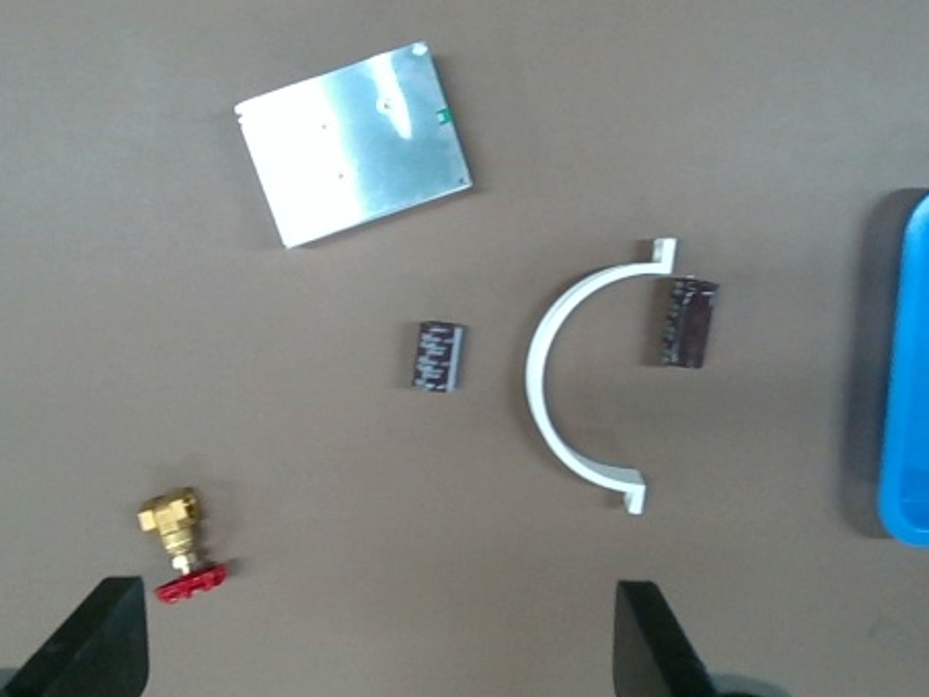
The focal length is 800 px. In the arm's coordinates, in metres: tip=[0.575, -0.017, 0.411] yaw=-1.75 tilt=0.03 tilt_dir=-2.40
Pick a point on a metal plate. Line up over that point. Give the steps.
Metal plate: pixel (352, 144)
Going straight down, the gripper lands at: (401, 347)
Error right in the image ~ -0.028 m
Error up in the image ~ 0.140 m
Image right, in the arm's axes = (cos(yaw), sin(yaw)) = (cos(-1.75), sin(-1.75)) = (-0.178, -0.984)
Image up, in the arm's axes = (-sin(yaw), cos(yaw)) = (0.984, -0.178)
Move = error right * image right + error up * image up = -0.028 * (-0.178, -0.984) + 0.140 * (0.984, -0.178) = (0.143, 0.003) m
Goal = tip + move = (0.575, -0.017) + (0.143, 0.003) = (0.718, -0.014) m
Distance to move = sqrt(0.143**2 + 0.003**2) = 0.143 m
Lined up already (within 0.02 m)? 0.143 >= 0.02, so no
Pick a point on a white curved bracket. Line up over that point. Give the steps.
White curved bracket: pixel (613, 478)
Going straight down, the gripper lands at: (401, 347)
Error right in the image ~ 0.149 m
Error up in the image ~ -0.096 m
Image right, in the arm's axes = (cos(yaw), sin(yaw)) = (cos(-1.75), sin(-1.75)) = (-0.178, -0.984)
Image up, in the arm's axes = (-sin(yaw), cos(yaw)) = (0.984, -0.178)
Move = error right * image right + error up * image up = 0.149 * (-0.178, -0.984) + (-0.096) * (0.984, -0.178) = (-0.121, -0.130) m
Goal = tip + move = (0.575, -0.017) + (-0.121, -0.130) = (0.454, -0.147) m
Distance to move = sqrt((-0.121)**2 + (-0.130)**2) = 0.178 m
Lined up already (within 0.02 m)? 0.178 >= 0.02, so no
